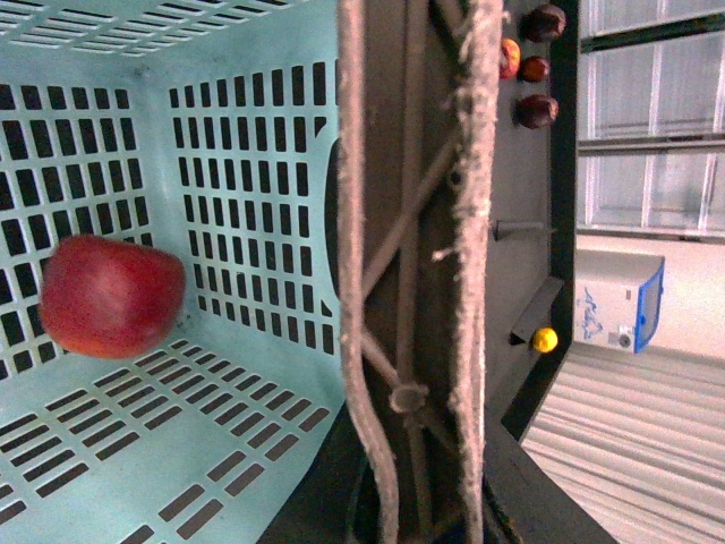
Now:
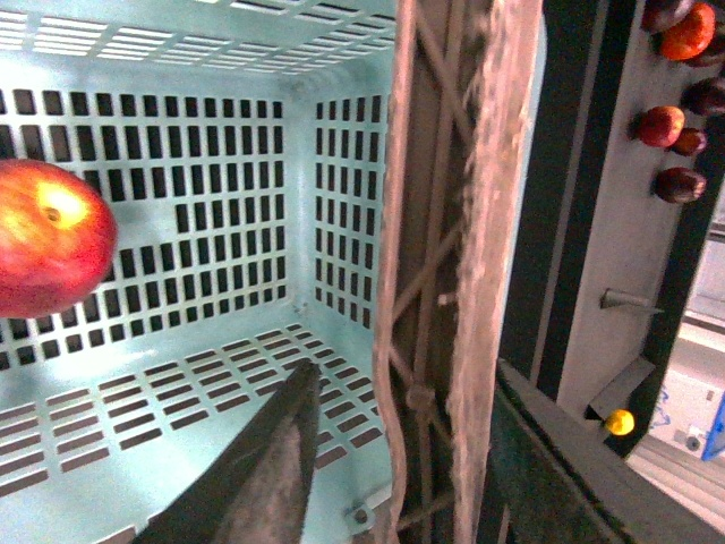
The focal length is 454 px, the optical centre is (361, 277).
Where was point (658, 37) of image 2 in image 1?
out of view
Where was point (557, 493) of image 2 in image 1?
on the gripper
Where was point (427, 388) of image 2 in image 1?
moved
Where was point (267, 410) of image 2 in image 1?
on the gripper
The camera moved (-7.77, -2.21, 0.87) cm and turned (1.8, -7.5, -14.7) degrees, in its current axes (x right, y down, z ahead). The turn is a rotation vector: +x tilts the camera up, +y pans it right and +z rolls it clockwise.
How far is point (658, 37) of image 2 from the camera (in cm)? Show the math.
Match in image 1: out of view, so can't triangulate
Depth by eye ≈ 82.2 cm
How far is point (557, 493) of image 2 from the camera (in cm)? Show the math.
Match in image 1: it moves with the camera, so can't triangulate
Depth by eye ≈ 7.1 cm
